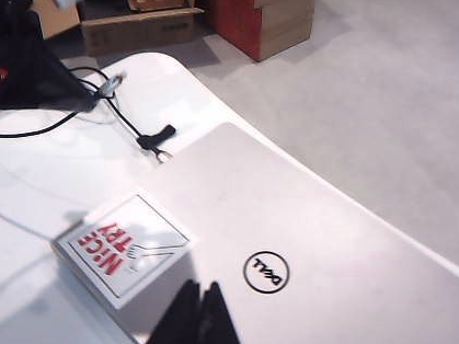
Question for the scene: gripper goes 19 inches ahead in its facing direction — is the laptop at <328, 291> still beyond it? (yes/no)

no

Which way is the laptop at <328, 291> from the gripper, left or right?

It's right for the laptop at <328, 291>.

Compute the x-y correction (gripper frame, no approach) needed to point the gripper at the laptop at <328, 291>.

Go 2.7 inches to the right and 10.6 inches down.

